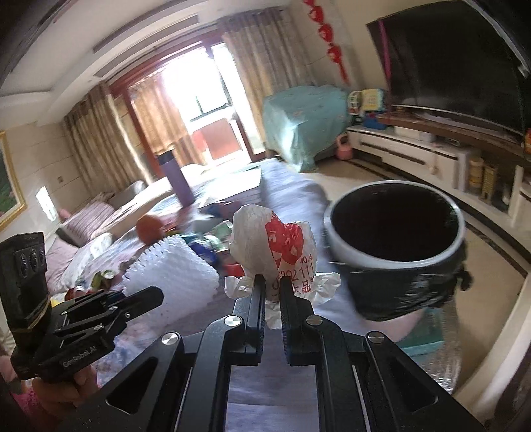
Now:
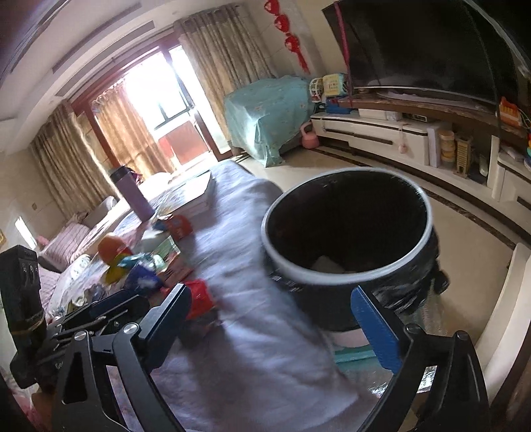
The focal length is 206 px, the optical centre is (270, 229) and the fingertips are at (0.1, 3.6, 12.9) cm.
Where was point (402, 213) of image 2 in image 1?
[437, 222]
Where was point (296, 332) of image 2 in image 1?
[352, 312]
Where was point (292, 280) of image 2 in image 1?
[355, 263]
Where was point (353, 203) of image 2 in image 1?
[396, 212]
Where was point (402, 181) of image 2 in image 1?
[439, 197]
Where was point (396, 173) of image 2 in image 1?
[434, 190]
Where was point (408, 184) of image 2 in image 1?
[444, 199]
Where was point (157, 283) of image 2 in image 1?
[214, 261]
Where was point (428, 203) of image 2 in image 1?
[460, 216]
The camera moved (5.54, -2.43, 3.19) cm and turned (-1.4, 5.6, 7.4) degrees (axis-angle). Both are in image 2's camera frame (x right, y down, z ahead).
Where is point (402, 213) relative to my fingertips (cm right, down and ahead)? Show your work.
In image 1: (437, 222)
Lens distortion: too large to triangulate
Depth by eye ≈ 23.2 cm
Right of the camera ≈ 17.5 cm
Down from the camera ≈ -2.1 cm
From the fingertips = (right, down, depth) − fingertips = (17.5, -2.1, 23.2) − (0.1, 3.6, 12.9) = (17.4, -5.7, 10.3) cm
Would closing now pinch that exact spot? no
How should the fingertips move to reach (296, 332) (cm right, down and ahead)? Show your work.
In image 1: (352, 312)
Lens distortion: too large to triangulate
Depth by eye ≈ 17.0 cm
Right of the camera ≈ 2.4 cm
Down from the camera ≈ 9.4 cm
From the fingertips = (right, down, depth) − fingertips = (2.4, 9.4, 17.0) − (0.1, 3.6, 12.9) = (2.3, 5.8, 4.1) cm
Would closing now pinch that exact spot? no
